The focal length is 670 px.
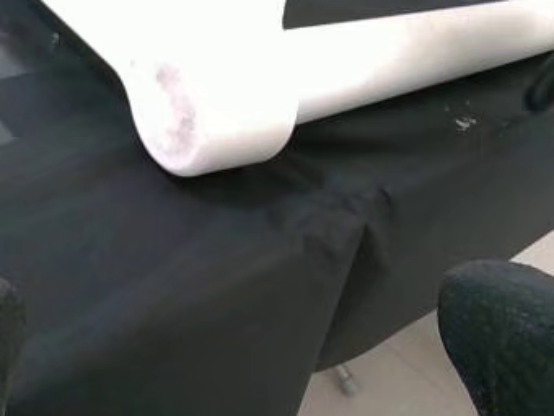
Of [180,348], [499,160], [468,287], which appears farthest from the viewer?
[499,160]

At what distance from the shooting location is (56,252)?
0.235m

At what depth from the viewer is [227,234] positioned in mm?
260

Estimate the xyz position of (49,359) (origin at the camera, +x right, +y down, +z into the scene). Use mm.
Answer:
(-70, 47, 201)

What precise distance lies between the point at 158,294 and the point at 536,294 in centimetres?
16.1

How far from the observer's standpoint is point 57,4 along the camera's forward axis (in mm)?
314

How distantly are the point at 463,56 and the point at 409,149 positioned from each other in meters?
0.065

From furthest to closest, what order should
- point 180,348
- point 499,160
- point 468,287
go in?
1. point 499,160
2. point 180,348
3. point 468,287

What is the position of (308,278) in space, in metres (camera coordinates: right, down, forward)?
(0.013, 0.029, 0.278)

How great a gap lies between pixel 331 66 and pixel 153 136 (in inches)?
3.22

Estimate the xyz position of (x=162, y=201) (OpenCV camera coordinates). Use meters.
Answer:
(-0.045, -0.002, 0.265)

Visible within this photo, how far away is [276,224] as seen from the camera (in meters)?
0.271

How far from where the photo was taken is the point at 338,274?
293 mm

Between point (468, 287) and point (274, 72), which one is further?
point (274, 72)

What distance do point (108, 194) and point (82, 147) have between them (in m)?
0.033

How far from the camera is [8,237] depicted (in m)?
0.237

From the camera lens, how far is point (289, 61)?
10.78 inches

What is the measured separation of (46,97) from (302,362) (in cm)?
17.0

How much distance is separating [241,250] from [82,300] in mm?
65

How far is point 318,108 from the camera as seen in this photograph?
0.297 meters

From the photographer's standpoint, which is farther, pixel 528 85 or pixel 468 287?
pixel 528 85

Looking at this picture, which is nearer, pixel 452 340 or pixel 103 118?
pixel 452 340

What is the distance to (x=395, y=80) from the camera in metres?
0.330
